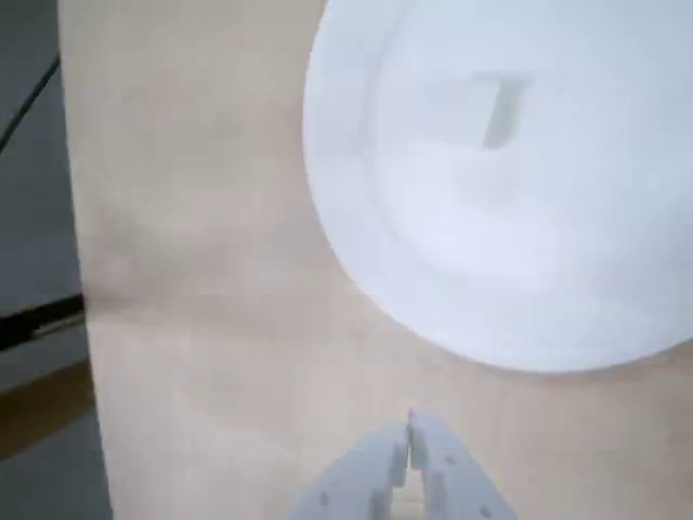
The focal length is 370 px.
Is the distance from the camera to the plate @ [562, 282] greater than the distance to the spot at [471, 408]? (Y/N)
N

How far does the camera sit from the spot at [401, 272]? Give it in centimetres. Answer in a sentence.
The distance between the lens and the spot at [401, 272] is 18.4 cm.

What is the depth value of the spot at [336, 49]? Give it in centimetres. Answer in a sentence.
The spot at [336, 49] has a depth from the camera of 17.8 cm.

In this picture, how far from the camera is the spot at [394, 147]? Give it in centimetres. Answer in a sentence.
The distance between the lens and the spot at [394, 147] is 17.7 cm.

How distant is the spot at [620, 310] from the plate @ [562, 282]? Give it in centimetres. Answer in a sentence.
The estimated distance from the spot at [620, 310] to the plate @ [562, 282] is 2.1 cm.

